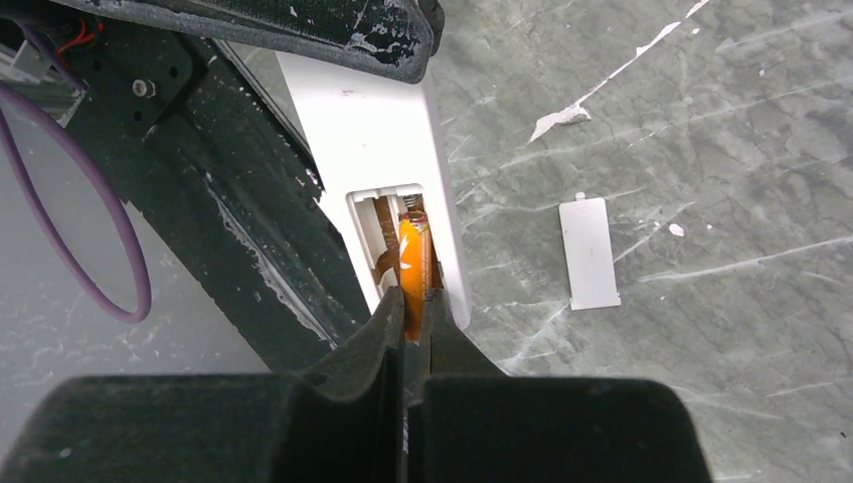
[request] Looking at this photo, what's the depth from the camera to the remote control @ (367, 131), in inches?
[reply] 4.5 in.
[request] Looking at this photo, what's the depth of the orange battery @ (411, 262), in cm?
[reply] Roughly 13.4 cm from the viewpoint.
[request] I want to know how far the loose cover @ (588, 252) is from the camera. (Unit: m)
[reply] That's 0.237 m.
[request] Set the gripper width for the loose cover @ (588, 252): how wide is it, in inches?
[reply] Around 0.9 in across.
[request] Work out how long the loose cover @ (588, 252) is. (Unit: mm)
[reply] Probably 64 mm.
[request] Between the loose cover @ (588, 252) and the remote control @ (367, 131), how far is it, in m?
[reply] Best guess: 0.163 m.
